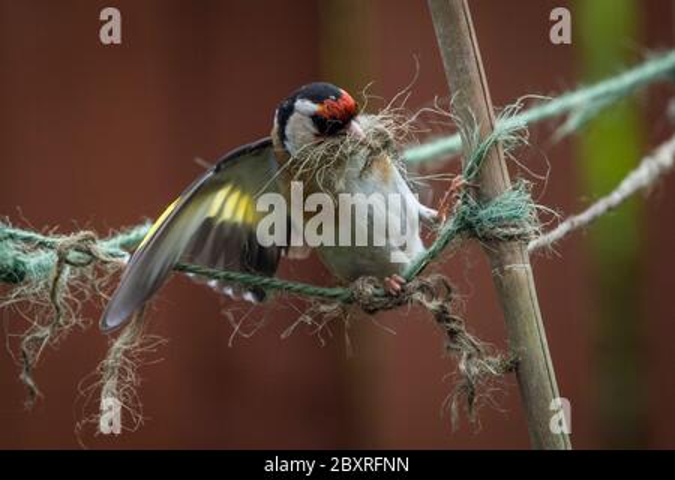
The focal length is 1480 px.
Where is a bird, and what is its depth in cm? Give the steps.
Position in the image: (236, 212)
Endpoints: (104, 311), (392, 158)
Apparent span = √((392 - 104)² + (311 - 158)²) = 326 px
Actual span ≈ 9.6 cm
Distance = focal length × actual span / apparent span = 1480 × 9.6 / 326 = 43.6 cm
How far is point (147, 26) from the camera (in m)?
0.602
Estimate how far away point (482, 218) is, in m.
0.371
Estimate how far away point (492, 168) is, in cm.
37.0
